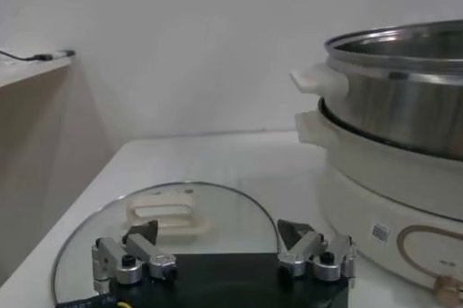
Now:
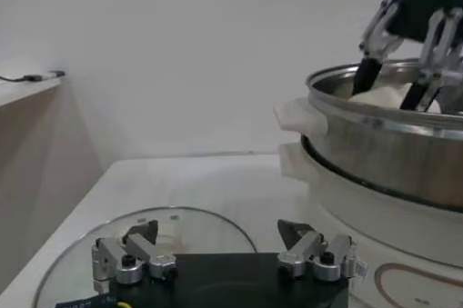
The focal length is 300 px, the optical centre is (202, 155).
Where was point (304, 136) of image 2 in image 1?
[322, 101]
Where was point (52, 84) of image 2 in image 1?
[62, 64]
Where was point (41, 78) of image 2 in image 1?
[52, 57]
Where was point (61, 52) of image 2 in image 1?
[71, 31]
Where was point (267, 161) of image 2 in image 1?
[280, 138]
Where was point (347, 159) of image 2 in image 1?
[368, 119]
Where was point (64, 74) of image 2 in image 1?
[74, 53]
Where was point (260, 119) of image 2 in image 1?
[273, 95]
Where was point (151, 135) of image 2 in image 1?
[162, 114]
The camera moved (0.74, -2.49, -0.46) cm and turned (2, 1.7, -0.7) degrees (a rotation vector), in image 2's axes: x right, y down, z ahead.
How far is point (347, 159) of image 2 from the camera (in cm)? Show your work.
Match in image 1: (368, 119)
Lens distortion: small
Corrected for the turn = (368, 119) rotated by (-2, -1.7, 0.7) degrees = (356, 132)
Disparity in y = 132 − 159 = -27 px
Pixels from centre = 132 − 155 = -23 px
Depth = (focal length × move down − pixels from centre × move ahead) ÷ disparity = (300 × (-2.49) − (-23) × (-0.46)) ÷ (-27) = (-747 − 10.58) ÷ (-27) = -757.58 ÷ (-27) = 28.1 cm
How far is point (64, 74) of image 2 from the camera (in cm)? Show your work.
Match in image 1: (74, 53)
Lens distortion: small
Corrected for the turn = (74, 53) rotated by (-2, -1.7, 0.7) degrees = (66, 62)
Disparity in y = 62 − 74 = -12 px
Pixels from centre = 62 − 155 = -93 px
Depth = (focal length × move down − pixels from centre × move ahead) ÷ disparity = (300 × (-2.49) − (-93) × (-0.46)) ÷ (-12) = (-747 − 42.78) ÷ (-12) = -789.78 ÷ (-12) = 65.8 cm
